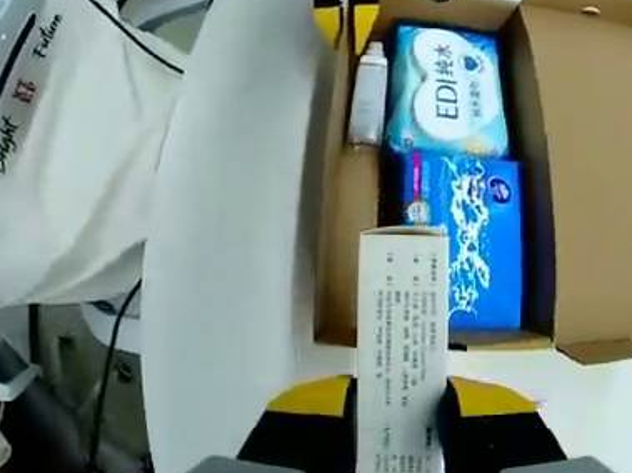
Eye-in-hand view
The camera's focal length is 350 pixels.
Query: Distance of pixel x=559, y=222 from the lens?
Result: That's 7.6 in.
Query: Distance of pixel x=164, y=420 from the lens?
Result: That's 11.6 in.
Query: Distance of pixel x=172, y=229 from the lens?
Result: That's 12.9 in.
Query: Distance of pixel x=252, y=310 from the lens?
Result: That's 11.9 in.
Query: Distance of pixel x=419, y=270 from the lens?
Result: That's 4.0 in.
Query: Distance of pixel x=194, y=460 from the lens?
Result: That's 11.2 in.
